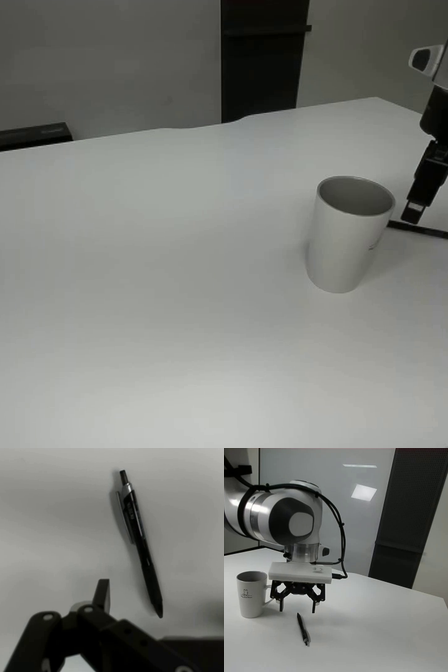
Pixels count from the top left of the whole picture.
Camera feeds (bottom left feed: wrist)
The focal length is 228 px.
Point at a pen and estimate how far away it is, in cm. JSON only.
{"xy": [144, 550], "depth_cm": 20.2}
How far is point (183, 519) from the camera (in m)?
0.199
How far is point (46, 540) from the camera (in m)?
0.207
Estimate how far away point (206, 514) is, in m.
0.197
